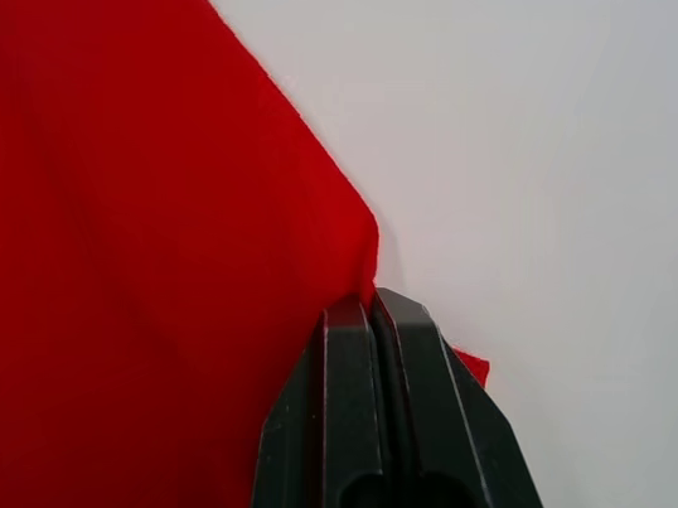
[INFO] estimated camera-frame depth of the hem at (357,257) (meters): 0.10
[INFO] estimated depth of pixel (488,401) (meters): 0.06
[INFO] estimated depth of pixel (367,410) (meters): 0.06
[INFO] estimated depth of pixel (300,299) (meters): 0.10
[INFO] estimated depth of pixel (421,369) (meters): 0.07
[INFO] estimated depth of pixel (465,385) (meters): 0.07
